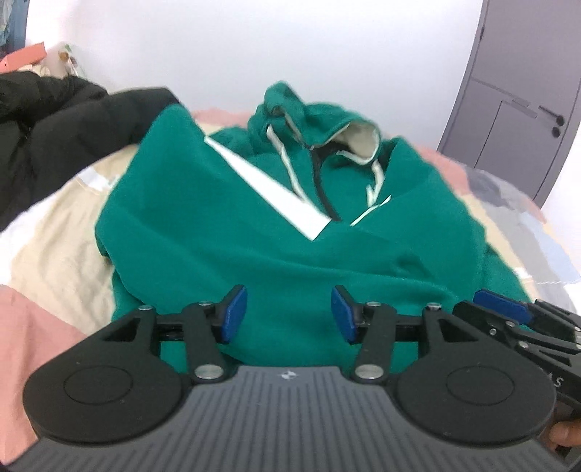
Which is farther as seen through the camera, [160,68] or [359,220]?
[160,68]

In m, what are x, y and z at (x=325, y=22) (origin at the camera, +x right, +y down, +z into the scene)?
(0.172, -1.091, 1.086)

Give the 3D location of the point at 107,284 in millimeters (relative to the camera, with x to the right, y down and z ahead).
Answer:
(-178, 49, 216)

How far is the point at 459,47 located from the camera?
113.8 centimetres

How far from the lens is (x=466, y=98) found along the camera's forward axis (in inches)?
54.26

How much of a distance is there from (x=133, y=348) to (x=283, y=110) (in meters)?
0.434

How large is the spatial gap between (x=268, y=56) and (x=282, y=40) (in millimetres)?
113

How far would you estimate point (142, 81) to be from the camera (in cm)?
118.4

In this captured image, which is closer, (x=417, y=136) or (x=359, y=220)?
(x=359, y=220)

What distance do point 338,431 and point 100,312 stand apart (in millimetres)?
234

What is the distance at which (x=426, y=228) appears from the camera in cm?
31.6

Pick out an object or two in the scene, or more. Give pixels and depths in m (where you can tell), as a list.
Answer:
- bedspread [55,236]
- green zip hoodie [254,236]
- black padded jacket [55,127]
- grey door [508,109]: 1.026 m

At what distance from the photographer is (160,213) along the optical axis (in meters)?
0.239

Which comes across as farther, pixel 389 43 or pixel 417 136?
pixel 417 136

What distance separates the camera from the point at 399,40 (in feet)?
3.763

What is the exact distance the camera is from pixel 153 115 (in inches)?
14.84

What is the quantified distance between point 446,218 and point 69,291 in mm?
438

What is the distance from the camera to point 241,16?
1034 mm
